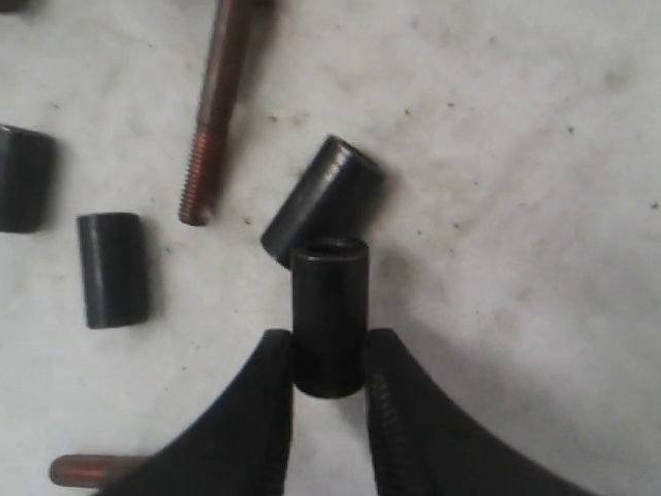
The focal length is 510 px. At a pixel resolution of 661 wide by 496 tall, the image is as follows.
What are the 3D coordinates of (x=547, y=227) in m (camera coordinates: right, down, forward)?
(0.051, -0.005, 0.119)

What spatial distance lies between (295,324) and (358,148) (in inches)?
1.98

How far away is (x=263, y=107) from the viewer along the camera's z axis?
5.64 inches

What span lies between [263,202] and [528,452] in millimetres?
93

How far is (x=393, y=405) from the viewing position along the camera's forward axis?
0.287 feet

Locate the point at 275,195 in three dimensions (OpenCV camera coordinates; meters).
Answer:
(-0.016, -0.015, 0.144)

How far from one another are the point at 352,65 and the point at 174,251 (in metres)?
0.08

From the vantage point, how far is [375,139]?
13.3 cm

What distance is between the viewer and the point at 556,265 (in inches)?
4.70

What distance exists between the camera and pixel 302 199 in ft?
0.41

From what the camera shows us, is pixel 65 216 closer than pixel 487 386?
No

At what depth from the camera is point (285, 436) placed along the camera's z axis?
105mm

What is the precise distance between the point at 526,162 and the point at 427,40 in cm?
3.9

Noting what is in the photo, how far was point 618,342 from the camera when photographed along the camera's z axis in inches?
4.57

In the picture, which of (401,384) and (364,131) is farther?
(364,131)

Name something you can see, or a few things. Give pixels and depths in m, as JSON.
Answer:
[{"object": "bench", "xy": [517, 207], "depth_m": 0.121}, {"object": "sleeve", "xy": [330, 314], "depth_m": 0.108}]

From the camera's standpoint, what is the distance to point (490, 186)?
0.404ft

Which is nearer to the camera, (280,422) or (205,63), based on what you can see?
(280,422)
